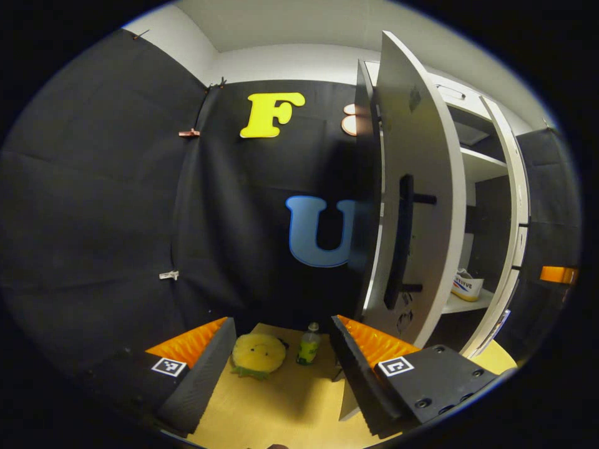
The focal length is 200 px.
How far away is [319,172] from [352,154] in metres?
0.17

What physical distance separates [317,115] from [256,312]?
1.06m

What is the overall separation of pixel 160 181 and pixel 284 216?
53.6 centimetres

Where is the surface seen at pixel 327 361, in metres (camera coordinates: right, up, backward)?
(0.118, -0.566, -0.563)

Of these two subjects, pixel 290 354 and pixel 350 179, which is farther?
pixel 350 179

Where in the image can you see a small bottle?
(308, 344)

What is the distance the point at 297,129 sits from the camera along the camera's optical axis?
777mm

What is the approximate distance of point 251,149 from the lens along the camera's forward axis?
795 millimetres

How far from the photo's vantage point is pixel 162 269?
25.73 inches

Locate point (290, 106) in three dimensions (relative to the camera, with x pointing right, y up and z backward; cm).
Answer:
(-2.9, 62.0, -77.7)

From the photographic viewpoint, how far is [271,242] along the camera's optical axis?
0.80 m

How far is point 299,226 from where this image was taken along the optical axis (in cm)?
78.8

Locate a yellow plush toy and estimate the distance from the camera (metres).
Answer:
(258, 353), 0.465 metres

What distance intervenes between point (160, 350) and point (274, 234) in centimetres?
72.9

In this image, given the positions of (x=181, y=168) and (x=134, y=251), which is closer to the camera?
(x=134, y=251)

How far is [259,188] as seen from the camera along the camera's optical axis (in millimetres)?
796

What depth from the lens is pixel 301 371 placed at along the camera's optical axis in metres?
0.49

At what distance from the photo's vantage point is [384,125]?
14.27 inches

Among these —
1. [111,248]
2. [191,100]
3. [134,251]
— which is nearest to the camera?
[111,248]
